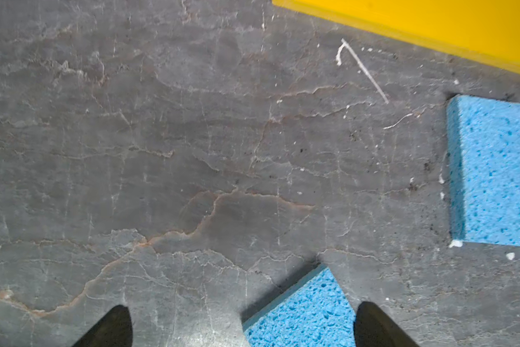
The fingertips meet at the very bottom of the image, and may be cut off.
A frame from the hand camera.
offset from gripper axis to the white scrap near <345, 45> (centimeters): right: 9.8; up: 6.6
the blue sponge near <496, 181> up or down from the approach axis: down
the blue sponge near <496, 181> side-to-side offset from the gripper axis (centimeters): right: 22.1
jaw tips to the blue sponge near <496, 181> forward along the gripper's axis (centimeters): 14.4
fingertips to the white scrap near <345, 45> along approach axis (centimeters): 21.7
